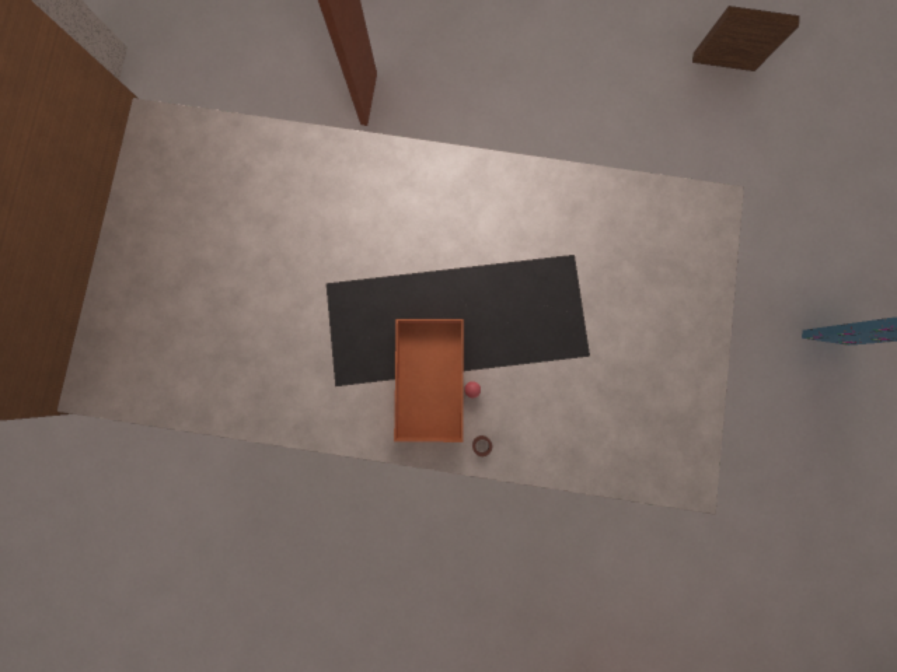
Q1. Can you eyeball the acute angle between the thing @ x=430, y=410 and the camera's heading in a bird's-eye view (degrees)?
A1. 0 deg.

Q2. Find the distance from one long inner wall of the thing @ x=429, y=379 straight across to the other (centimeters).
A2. 15.0 cm.

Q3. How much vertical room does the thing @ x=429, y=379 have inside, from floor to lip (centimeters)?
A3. 4.8 cm.

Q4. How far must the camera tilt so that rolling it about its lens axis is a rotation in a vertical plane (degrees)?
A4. 84 deg.

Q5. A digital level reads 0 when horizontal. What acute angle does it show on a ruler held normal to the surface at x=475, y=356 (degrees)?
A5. 90 deg.

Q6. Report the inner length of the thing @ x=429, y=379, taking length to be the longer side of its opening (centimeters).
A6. 27.6 cm.

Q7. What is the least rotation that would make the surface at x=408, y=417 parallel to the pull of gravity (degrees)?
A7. 90 deg.

